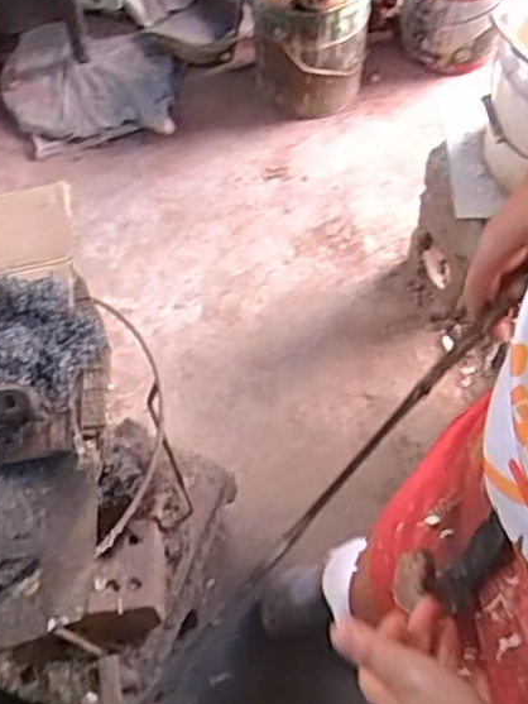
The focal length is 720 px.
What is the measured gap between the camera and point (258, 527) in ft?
4.419

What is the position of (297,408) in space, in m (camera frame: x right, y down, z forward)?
(0.067, 0.111, 1.451)

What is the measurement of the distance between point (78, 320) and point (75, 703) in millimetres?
547

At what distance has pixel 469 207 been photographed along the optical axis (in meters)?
1.159

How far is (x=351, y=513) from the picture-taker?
1.358 meters

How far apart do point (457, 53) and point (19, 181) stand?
46.33 inches

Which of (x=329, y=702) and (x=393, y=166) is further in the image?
(x=393, y=166)

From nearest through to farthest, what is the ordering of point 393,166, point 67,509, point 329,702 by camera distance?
point 67,509 < point 329,702 < point 393,166

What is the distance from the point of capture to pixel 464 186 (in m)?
1.188

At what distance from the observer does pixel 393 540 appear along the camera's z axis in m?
0.694

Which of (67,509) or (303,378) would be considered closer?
(67,509)

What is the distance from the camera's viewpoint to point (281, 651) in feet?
3.947

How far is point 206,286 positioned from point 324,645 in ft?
2.494

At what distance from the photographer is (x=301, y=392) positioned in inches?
58.29

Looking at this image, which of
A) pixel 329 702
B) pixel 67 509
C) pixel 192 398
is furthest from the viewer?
pixel 192 398

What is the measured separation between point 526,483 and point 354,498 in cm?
106.1

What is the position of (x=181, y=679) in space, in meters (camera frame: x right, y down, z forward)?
(-0.131, 0.518, 1.197)

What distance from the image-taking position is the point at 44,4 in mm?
2055

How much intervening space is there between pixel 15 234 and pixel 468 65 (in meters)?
1.500

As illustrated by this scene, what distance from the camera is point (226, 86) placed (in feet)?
6.118

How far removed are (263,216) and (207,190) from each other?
15.8 centimetres

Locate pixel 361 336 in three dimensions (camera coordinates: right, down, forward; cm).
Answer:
(21.0, -3.4, 154.3)

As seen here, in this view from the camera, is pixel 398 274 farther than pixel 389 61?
No
